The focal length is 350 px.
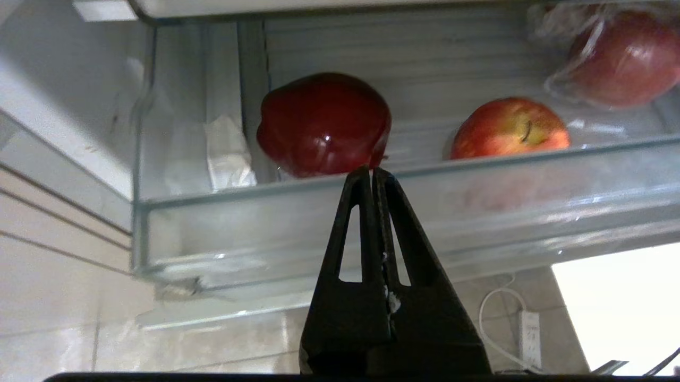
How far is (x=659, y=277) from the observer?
46.19 inches

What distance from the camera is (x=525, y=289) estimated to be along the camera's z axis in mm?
1126

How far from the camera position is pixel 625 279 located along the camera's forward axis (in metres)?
1.16

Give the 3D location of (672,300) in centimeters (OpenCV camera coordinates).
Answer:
(111.1, 35.6, 113.6)

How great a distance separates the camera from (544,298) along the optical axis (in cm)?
111.5

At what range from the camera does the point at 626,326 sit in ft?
3.56

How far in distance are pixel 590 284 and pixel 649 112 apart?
999 millimetres

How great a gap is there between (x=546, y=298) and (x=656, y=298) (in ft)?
1.24

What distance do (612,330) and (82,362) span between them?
1554mm

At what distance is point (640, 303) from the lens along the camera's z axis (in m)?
1.12

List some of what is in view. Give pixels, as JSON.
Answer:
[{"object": "dark red apple", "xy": [324, 124]}, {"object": "shelf", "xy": [319, 7]}, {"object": "red-yellow apple", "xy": [510, 129]}, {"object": "wrapped apple", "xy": [627, 59]}]

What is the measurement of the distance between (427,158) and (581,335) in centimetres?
110.0

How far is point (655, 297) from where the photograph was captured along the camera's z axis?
113.6 cm

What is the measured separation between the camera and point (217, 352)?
975mm

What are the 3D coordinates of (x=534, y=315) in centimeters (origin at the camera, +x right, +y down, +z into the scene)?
(62.2, 38.9, 108.4)
